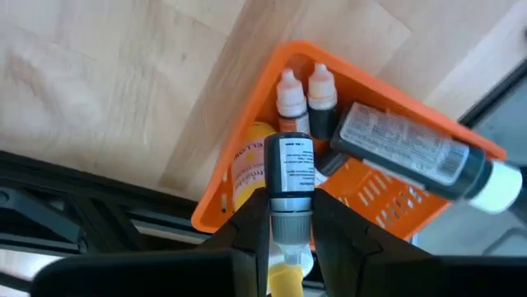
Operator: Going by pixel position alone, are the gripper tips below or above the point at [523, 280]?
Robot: above
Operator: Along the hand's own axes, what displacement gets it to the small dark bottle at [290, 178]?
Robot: 1 mm to the left, 13 mm up, 9 mm back
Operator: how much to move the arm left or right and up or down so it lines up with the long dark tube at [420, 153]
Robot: 77 mm to the right, 3 mm up
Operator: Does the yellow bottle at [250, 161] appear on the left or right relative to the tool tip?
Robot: left
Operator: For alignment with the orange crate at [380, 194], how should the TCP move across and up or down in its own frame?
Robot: 79 mm to the right, 47 mm down
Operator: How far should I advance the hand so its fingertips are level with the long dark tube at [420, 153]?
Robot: approx. 44 mm
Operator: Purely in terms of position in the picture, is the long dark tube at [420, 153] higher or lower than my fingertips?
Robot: higher
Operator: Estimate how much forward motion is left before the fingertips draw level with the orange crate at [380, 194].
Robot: approx. 87 mm
